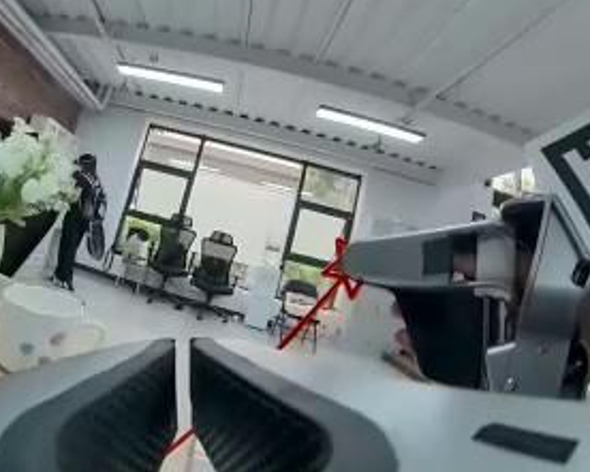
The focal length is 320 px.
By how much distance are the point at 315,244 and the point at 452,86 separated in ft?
8.643

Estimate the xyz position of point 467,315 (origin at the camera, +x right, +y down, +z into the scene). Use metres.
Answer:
(0.107, 0.049, 0.206)

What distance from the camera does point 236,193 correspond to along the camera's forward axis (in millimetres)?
4518

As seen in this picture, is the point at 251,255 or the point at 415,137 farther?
the point at 251,255

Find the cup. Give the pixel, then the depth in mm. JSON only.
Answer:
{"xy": [41, 323], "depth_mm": 271}

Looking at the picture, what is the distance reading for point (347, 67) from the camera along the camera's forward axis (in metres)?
2.957

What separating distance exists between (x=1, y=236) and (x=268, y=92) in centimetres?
368.3

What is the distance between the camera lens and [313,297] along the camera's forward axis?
4.251 m

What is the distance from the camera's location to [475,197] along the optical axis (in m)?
5.237

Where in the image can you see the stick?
[306, 317]

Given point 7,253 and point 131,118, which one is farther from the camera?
point 131,118

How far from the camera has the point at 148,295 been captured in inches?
153.11

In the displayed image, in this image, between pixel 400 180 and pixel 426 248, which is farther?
pixel 400 180

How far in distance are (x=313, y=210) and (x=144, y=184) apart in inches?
96.88

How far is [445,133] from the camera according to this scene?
3.926 m

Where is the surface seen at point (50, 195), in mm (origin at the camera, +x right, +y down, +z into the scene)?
(-415, -60, 445)

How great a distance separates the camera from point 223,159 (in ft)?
14.674

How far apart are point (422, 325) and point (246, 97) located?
4123 mm

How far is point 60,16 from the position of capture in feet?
7.401
